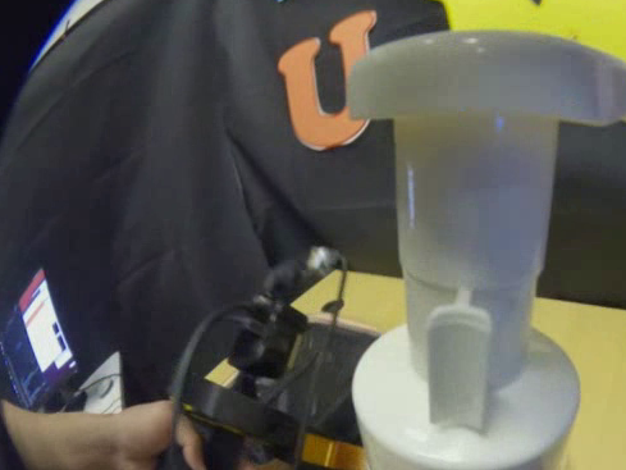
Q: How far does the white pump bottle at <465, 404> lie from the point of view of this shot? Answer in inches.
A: ~2.2 in.
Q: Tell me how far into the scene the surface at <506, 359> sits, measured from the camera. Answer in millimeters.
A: ~60 mm.
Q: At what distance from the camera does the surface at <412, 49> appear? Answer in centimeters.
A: ~4.5 cm.
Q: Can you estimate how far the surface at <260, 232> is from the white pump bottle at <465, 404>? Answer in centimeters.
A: ~95.3 cm.
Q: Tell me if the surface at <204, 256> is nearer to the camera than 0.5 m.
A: No.
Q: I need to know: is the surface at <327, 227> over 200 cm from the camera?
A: No.
